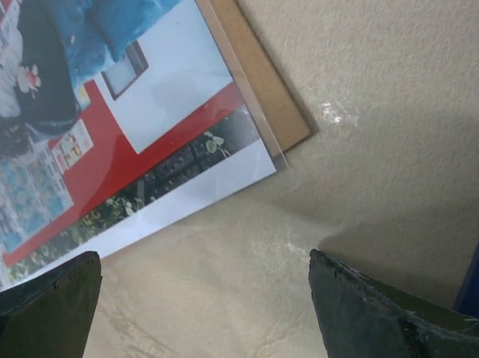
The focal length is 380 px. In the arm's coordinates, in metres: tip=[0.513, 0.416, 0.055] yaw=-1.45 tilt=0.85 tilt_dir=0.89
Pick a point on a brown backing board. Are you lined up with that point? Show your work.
Brown backing board: at (258, 78)
Spot straight below the gripper: (246, 239)
Gap right in the picture ≈ 0.007 m
Gap up in the picture ≈ 0.070 m
Picture right, in the arm's axes = (cos(yaw), sin(yaw)) = (cos(-1.45), sin(-1.45)) = (0.121, -0.993)
Picture up, in the arm's axes = (-sin(yaw), cos(yaw)) = (0.993, 0.121)
Move = gap right × picture right + gap up × picture up = 0.007 × (0.121, -0.993) + 0.070 × (0.993, 0.121) = (0.070, 0.002) m
New position = tip + move = (0.513, 0.416) + (0.070, 0.002) = (0.583, 0.418) m
Length of the move = √(0.070² + 0.002²) = 0.070 m
Lined up (within 0.02 m)? 0.070 ≥ 0.02, so no
